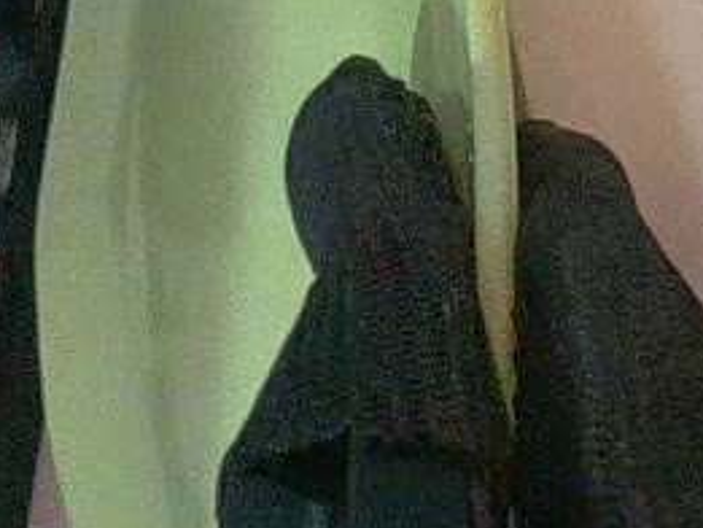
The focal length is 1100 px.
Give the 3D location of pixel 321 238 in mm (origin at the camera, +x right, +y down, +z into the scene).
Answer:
(-2, -2, 76)

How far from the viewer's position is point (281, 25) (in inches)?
6.33

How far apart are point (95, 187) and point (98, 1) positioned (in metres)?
0.040

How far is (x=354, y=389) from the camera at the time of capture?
0.065m

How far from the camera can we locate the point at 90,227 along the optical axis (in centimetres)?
23.5

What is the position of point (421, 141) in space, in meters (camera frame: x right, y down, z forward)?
(0.005, -0.009, 0.083)

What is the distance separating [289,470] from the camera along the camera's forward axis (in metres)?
0.066

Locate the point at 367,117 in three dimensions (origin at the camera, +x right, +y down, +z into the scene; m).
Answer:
(0.001, -0.011, 0.084)

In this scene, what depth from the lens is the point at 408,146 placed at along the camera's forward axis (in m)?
0.081

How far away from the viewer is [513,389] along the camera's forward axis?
75 mm

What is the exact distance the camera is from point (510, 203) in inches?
3.20

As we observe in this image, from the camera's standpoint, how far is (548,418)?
69 mm

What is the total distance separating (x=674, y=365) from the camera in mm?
67

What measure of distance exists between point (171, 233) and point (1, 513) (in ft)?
0.808

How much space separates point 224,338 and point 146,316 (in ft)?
0.110
